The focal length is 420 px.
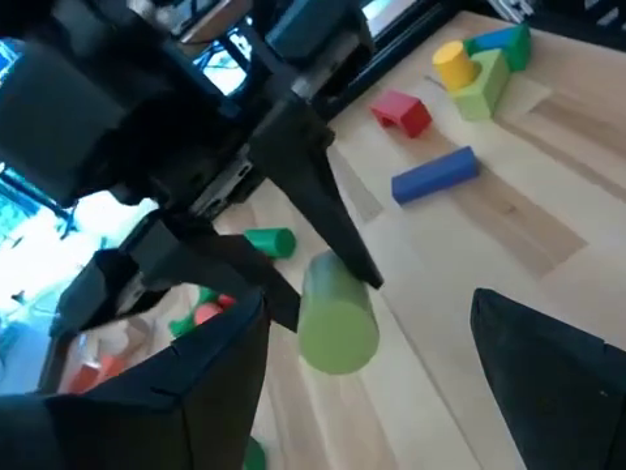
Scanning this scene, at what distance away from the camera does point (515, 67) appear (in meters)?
0.390

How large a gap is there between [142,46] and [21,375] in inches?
139.82

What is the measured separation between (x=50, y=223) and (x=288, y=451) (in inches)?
178.22

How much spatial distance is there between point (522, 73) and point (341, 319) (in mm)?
354

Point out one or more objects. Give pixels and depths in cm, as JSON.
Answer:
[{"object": "cylinder", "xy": [337, 317], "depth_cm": 14.6}]

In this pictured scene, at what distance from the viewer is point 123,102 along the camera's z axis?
0.129 meters

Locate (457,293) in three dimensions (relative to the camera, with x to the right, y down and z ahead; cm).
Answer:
(10.3, 4.1, 29.6)

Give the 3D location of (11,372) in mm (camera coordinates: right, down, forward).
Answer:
(-2147, 981, 3065)

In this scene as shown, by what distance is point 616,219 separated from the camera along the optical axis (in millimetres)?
256

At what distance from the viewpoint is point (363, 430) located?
0.279 metres

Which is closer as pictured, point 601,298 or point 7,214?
point 601,298

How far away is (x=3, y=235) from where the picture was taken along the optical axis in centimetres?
401.6

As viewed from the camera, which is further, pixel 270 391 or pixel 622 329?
pixel 270 391

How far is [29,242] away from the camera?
4090mm

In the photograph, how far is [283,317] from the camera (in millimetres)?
181

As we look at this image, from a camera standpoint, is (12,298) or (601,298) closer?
(601,298)

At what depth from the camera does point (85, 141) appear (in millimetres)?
130

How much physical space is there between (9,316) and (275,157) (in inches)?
174.01
